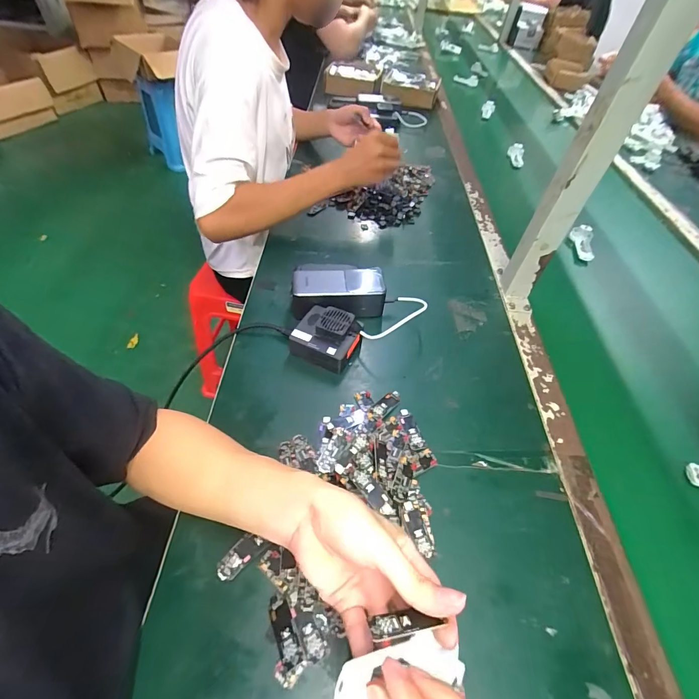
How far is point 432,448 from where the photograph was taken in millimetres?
410

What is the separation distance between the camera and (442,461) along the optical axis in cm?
40.1

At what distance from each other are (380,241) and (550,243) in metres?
0.284

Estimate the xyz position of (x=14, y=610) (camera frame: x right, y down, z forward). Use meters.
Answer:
(-0.173, 0.135, 0.186)

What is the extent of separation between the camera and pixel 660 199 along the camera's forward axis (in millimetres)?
809

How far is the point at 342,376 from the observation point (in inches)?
18.46

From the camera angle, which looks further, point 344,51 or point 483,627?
point 344,51

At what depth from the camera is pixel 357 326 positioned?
1.563 ft

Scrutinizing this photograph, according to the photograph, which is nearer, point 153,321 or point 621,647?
point 621,647

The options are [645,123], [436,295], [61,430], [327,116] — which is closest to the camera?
[61,430]

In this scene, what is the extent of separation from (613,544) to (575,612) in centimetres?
8.3

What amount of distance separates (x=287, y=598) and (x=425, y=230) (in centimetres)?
61.8

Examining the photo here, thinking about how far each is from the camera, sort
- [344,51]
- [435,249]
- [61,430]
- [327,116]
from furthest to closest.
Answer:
[344,51], [327,116], [435,249], [61,430]

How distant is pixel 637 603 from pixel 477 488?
159mm

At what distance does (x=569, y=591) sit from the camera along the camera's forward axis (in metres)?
0.328

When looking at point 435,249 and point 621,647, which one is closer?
point 621,647

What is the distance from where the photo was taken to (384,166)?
25.52 inches

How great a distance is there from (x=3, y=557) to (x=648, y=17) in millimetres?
613

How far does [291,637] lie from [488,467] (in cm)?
24.9

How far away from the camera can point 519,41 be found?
5.407 ft

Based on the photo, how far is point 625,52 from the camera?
0.347 meters

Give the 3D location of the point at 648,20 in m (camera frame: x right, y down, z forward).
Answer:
(0.266, -0.292, 0.320)

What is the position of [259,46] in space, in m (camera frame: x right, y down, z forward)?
(-0.145, -0.491, 0.585)
